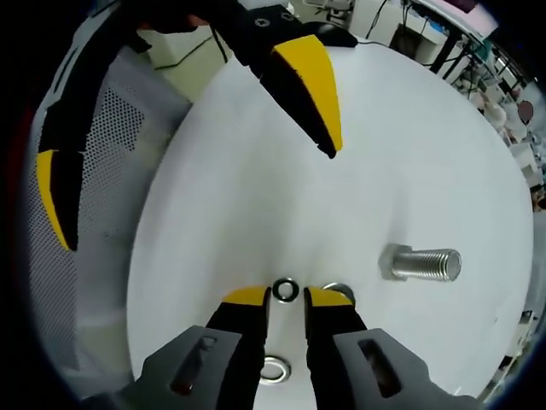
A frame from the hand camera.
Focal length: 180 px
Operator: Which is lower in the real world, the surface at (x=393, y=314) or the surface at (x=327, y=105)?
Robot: The surface at (x=393, y=314) is lower.
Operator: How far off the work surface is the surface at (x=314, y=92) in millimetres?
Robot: It's 91 millimeters up.
